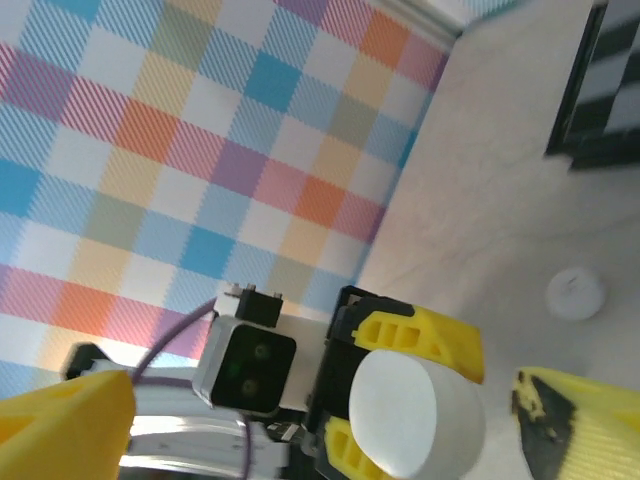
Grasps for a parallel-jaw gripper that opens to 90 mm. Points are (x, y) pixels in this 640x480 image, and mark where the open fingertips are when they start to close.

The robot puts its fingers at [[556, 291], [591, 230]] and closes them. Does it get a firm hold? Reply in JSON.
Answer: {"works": false, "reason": "finger_hits_object"}

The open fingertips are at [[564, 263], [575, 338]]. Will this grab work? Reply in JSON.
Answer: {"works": true}

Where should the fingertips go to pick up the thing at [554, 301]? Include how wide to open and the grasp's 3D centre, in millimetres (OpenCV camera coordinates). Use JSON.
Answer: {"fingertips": [[562, 328], [597, 264]], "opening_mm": 68, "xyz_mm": [249, 52, 366]}

